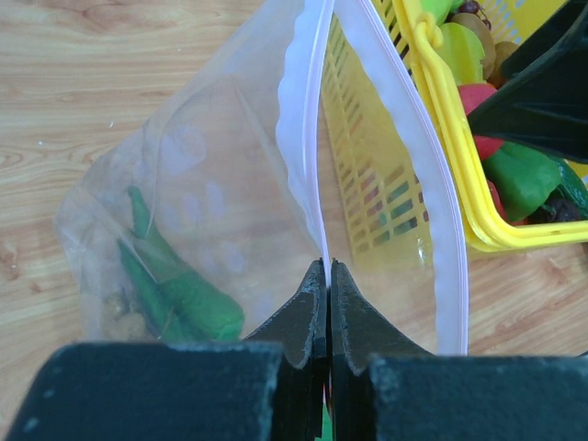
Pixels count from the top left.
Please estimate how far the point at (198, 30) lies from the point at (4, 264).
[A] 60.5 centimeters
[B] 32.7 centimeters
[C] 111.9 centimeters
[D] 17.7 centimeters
B
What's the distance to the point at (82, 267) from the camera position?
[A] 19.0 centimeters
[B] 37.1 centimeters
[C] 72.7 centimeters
B
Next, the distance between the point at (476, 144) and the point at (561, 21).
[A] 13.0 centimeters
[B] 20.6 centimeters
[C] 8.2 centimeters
A
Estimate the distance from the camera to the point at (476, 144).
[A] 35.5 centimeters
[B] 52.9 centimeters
A
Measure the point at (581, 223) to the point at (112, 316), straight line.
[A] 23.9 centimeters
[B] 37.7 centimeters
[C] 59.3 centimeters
B
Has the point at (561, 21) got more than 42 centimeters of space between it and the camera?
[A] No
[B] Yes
A
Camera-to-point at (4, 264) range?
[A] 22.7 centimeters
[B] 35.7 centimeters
B
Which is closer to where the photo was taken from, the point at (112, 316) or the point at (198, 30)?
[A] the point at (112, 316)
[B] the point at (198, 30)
A
